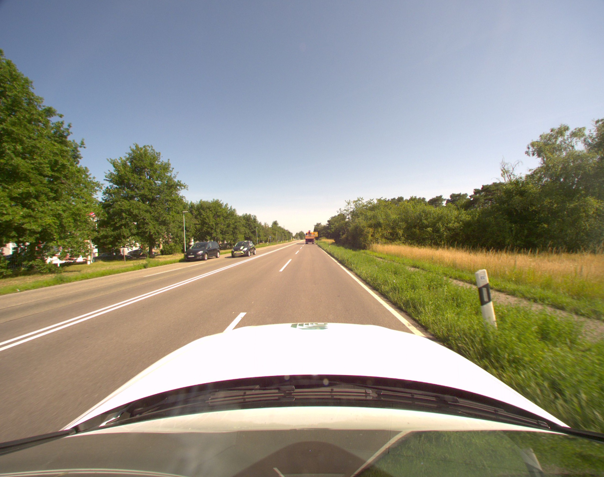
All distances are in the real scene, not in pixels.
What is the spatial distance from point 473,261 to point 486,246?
1432 centimetres

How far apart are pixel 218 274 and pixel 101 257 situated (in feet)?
83.7

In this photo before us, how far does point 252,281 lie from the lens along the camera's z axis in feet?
27.2

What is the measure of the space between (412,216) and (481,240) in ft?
21.9

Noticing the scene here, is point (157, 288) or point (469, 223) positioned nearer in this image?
point (157, 288)

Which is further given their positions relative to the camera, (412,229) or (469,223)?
(412,229)

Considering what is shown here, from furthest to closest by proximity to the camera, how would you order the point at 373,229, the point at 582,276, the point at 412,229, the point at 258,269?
the point at 373,229 → the point at 412,229 → the point at 258,269 → the point at 582,276

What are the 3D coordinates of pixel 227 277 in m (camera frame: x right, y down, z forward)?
(-3.24, 1.62, 9.27)

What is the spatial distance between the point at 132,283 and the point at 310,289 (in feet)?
23.9

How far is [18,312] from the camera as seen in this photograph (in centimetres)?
543

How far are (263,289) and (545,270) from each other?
8.09 meters

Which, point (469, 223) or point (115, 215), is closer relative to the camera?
point (469, 223)

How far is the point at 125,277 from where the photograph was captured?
11154 mm

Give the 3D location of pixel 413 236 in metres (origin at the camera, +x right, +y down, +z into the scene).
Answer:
(11.21, -0.11, 23.73)

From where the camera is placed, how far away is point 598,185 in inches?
660

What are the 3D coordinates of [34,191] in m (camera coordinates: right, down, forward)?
(-15.84, -2.61, 13.16)

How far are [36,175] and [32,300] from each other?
40.5 ft

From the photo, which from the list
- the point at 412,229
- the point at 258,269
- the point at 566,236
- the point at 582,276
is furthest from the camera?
the point at 412,229

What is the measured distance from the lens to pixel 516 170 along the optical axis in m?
23.0

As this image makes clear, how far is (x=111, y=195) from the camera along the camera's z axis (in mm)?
26350

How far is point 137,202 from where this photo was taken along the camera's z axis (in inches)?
964

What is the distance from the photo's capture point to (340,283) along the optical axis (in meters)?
7.55

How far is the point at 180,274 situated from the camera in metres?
10.8
